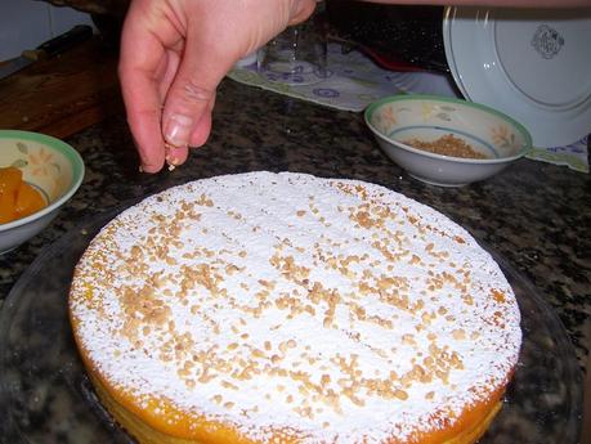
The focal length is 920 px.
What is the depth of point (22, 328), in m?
0.511
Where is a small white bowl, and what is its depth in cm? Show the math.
Pixel: (442, 124)
Opposite edges: (366, 122), (531, 148)
Size in the image = sqrt((531 - 366)**2 + (148 - 122)**2) = 167 px
Physical size ~ 13.9 cm
Depth = focal length * physical size / size in the image = 920 * 13.9 / 167 = 76.6 cm
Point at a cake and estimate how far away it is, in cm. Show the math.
Pixel: (292, 315)
Opposite edges: (68, 304), (520, 331)
Size in the image = sqrt((520 - 68)**2 + (331 - 304)**2) = 453 px
Physical size ~ 25.2 cm
Depth = focal length * physical size / size in the image = 920 * 25.2 / 453 = 51.2 cm
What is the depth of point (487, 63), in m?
0.821
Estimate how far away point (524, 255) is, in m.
0.657
